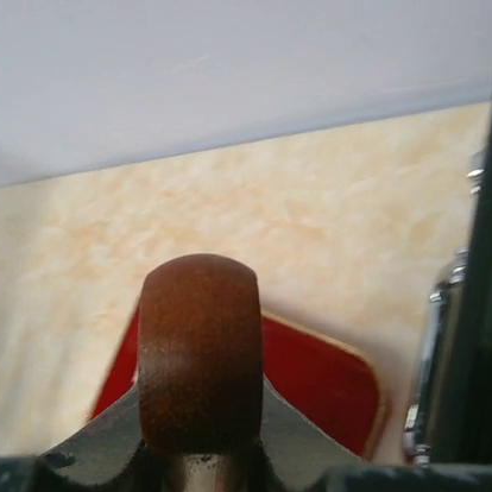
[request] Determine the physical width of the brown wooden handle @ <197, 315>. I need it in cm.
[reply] 1.7
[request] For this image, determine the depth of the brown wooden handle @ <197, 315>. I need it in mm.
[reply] 70
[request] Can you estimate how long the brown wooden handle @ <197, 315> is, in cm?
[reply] 2.8
